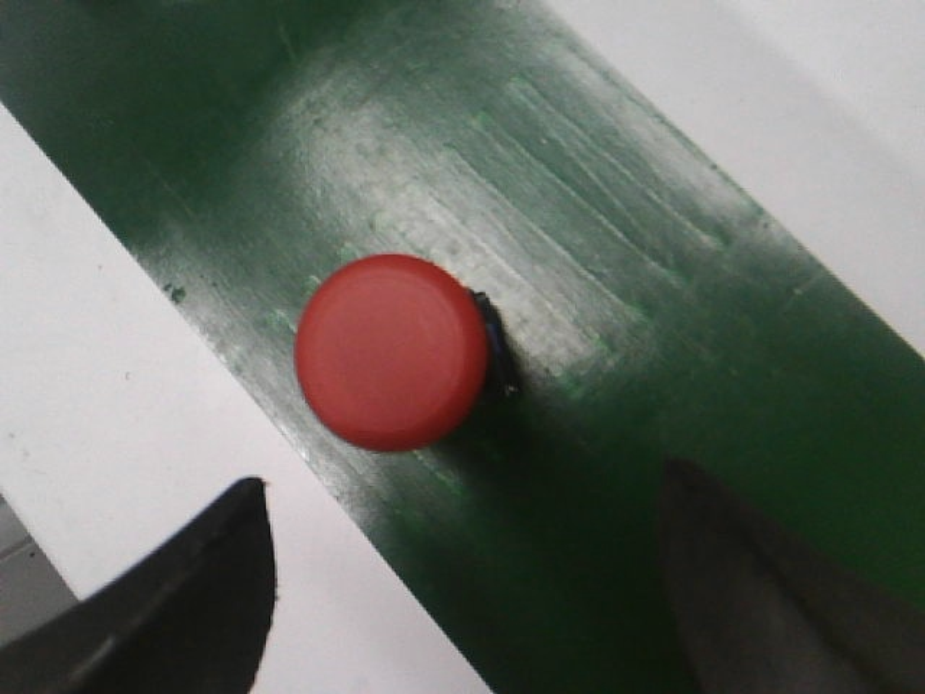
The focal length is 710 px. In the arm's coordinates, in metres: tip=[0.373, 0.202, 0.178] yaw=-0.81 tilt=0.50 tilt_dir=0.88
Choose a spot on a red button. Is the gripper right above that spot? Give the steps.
Red button: at (390, 340)
Spot straight below the gripper: (493, 482)
Error right in the image ≈ -0.015 m
Error up in the image ≈ 0.032 m
Image right, in the arm's axes = (cos(yaw), sin(yaw)) = (cos(-0.81), sin(-0.81)) = (0.689, -0.724)
Image up, in the arm's axes = (-sin(yaw), cos(yaw)) = (0.724, 0.689)
Move = error right * image right + error up * image up = -0.015 * (0.689, -0.724) + 0.032 * (0.724, 0.689) = (0.013, 0.033) m
Goal = tip + move = (0.373, 0.202) + (0.013, 0.033) = (0.386, 0.235) m
Distance to move = sqrt(0.013^2 + 0.033^2) = 0.035 m
Lined up (within 0.02 m)? 0.035 >= 0.02, so no
